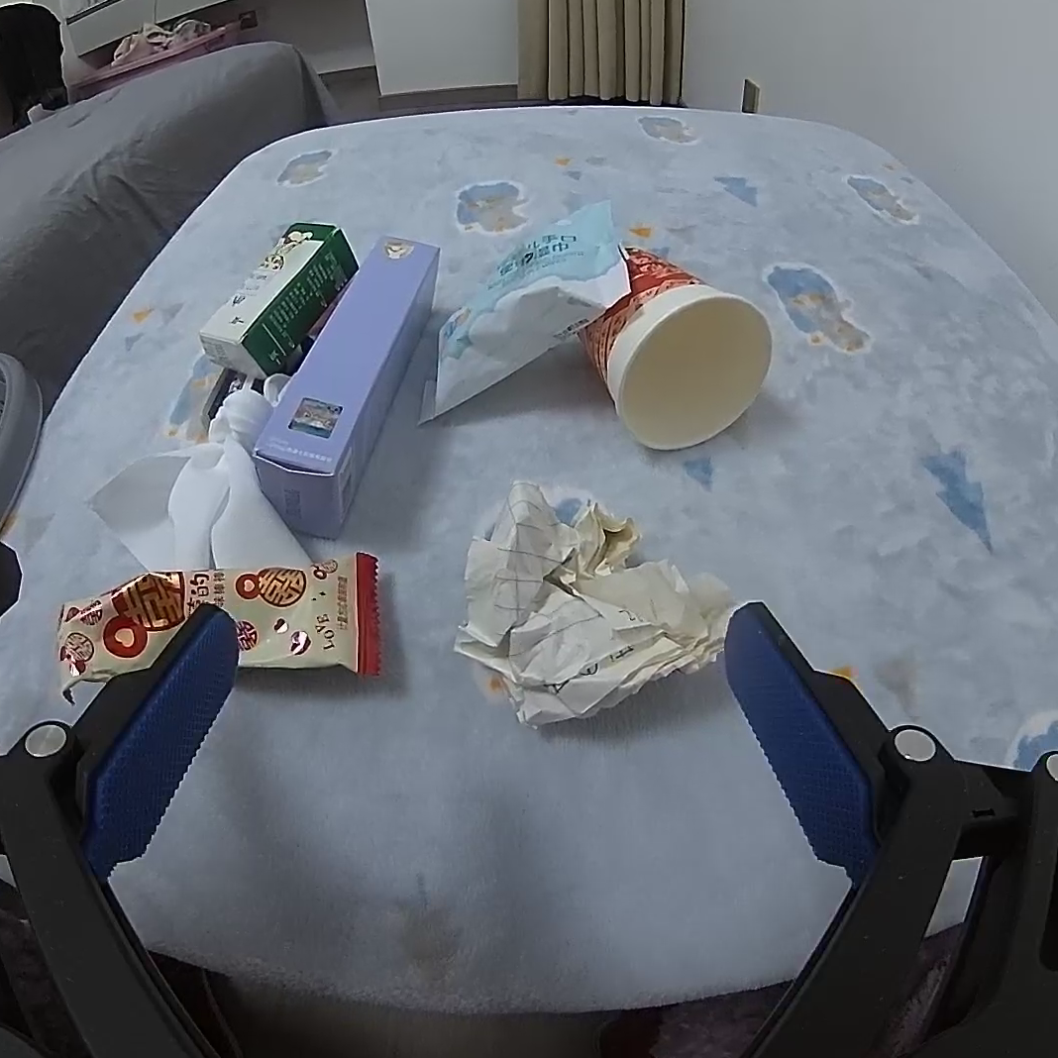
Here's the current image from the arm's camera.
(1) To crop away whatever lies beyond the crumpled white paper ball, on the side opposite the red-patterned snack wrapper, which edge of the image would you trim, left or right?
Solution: right
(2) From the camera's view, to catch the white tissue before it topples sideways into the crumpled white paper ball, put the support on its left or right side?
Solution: right
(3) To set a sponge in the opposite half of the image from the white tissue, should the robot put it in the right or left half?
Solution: right
